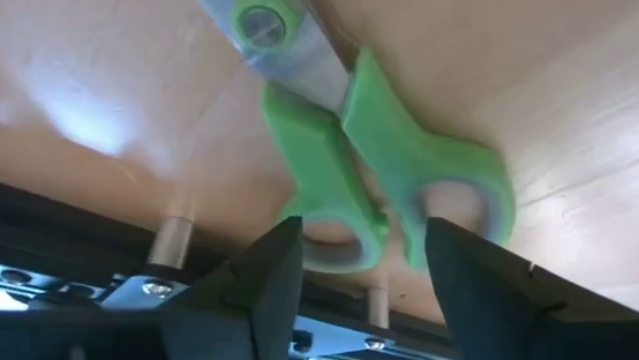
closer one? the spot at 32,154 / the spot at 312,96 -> spot at 312,96
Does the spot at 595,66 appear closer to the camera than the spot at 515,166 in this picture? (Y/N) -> Y
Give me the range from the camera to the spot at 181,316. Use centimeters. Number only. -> 4.3
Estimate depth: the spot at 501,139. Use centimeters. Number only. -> 9.5
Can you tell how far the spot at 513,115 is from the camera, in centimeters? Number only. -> 8.8
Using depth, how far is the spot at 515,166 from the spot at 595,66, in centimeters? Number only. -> 3.3
